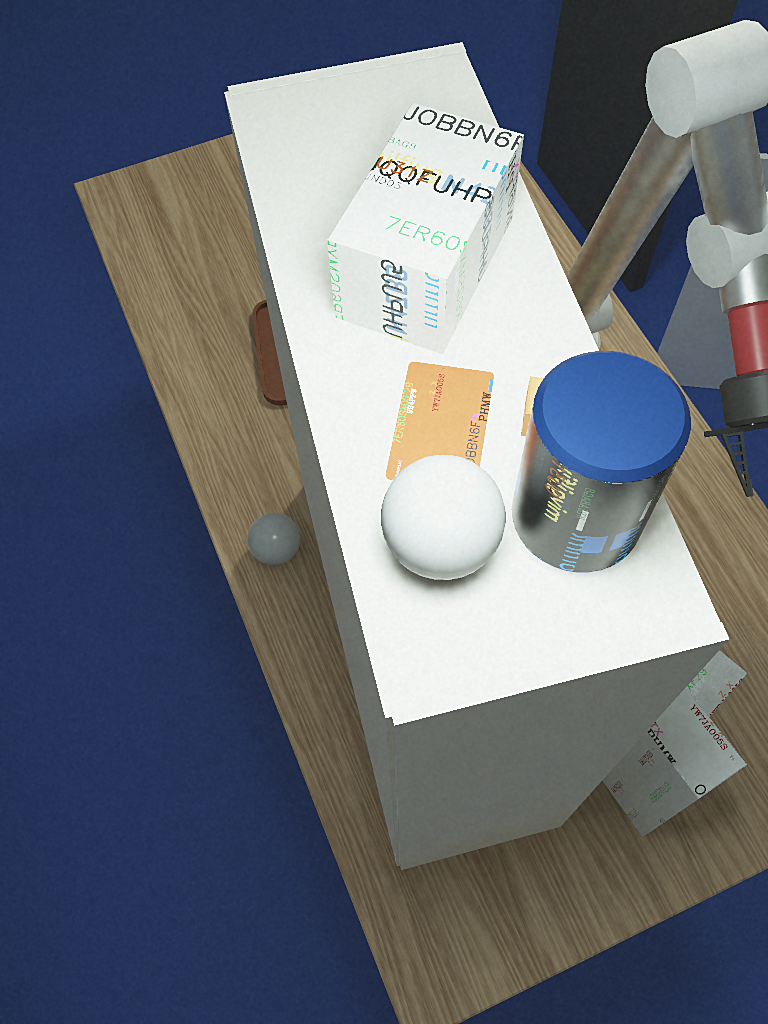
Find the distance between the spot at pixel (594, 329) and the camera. 125.8 centimetres
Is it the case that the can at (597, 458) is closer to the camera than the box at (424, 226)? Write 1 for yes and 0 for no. 1
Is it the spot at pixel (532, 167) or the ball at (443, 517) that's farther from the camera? the spot at pixel (532, 167)
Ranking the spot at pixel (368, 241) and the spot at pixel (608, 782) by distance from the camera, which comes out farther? the spot at pixel (608, 782)
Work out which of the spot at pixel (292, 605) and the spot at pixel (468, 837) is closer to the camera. the spot at pixel (468, 837)
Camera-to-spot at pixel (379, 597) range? 51.7 centimetres
